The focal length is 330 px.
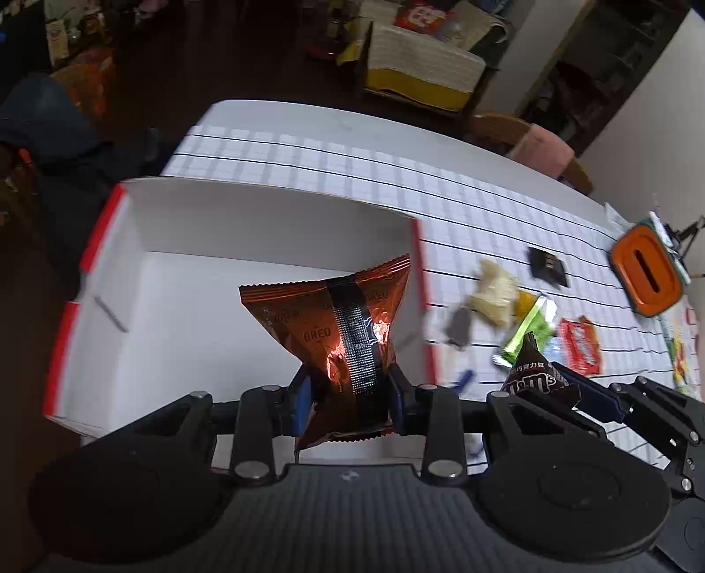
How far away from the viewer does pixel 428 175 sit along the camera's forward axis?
49.7 centimetres

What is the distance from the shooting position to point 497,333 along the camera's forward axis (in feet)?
1.274

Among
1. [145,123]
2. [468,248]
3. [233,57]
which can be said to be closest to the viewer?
[468,248]

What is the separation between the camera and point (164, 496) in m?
0.048

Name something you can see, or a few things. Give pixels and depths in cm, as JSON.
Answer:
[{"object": "red-edged box", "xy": [167, 308], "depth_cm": 29.9}, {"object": "grid-patterned tablecloth", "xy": [484, 211], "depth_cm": 49.5}, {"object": "copper Oreo packet", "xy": [339, 326], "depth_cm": 13.9}]

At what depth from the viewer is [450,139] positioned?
0.577 metres

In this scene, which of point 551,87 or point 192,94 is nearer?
point 192,94

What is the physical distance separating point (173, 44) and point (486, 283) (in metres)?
3.008

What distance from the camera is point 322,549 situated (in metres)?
0.041

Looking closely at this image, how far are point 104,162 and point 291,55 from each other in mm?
2111

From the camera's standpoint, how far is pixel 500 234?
47.9 cm

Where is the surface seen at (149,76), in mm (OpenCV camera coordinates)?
(-1356, -1479, 1573)

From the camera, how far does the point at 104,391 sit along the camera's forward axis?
8.92 inches

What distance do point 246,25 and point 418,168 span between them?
3080 mm

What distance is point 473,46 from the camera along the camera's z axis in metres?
1.478

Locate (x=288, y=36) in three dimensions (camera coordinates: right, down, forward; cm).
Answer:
(-52.9, -225.3, 220.8)

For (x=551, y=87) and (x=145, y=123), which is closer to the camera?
(x=145, y=123)

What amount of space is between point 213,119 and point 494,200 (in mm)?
490
